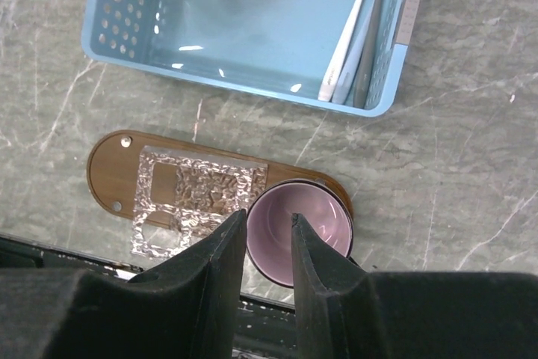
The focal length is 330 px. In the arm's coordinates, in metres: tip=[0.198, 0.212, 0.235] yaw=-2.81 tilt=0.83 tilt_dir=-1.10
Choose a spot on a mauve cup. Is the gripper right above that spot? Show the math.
Mauve cup: pixel (296, 196)
Where the gripper would land: (301, 187)
Offset right in the picture ~ -0.006 m
Offset up in the picture ~ -0.008 m
Picture right, in the arm's axes = (cos(yaw), sin(yaw)) = (cos(-2.81), sin(-2.81)) = (-0.946, -0.326)
Picture up, in the arm's axes = (-sin(yaw), cos(yaw)) = (0.326, -0.946)
Move = offset right * picture right + offset up * picture up = -0.006 * (-0.946, -0.326) + (-0.008) * (0.326, -0.946) = (0.003, 0.010) m
New position = tip + move = (0.198, 0.212) + (0.003, 0.010) = (0.201, 0.222) m
Distance to move = sqrt(0.003**2 + 0.010**2) = 0.010 m
Lined up (within 0.02 m)? 0.010 < 0.02, so yes
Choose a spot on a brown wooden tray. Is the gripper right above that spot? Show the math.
Brown wooden tray: pixel (113, 158)
Where the gripper would land: (301, 187)
Offset right in the picture ~ -0.216 m
Offset up in the picture ~ 0.030 m
Picture right, in the arm's axes = (cos(yaw), sin(yaw)) = (cos(-2.81), sin(-2.81)) = (-0.946, -0.326)
Picture up, in the arm's axes = (-sin(yaw), cos(yaw)) = (0.326, -0.946)
Move = offset right * picture right + offset up * picture up = -0.216 * (-0.946, -0.326) + 0.030 * (0.326, -0.946) = (0.214, 0.042) m
New position = tip + move = (0.198, 0.212) + (0.214, 0.042) = (0.412, 0.254) m
Distance to move = sqrt(0.214**2 + 0.042**2) = 0.218 m
Lined up (within 0.02 m)? 0.218 >= 0.02, so no
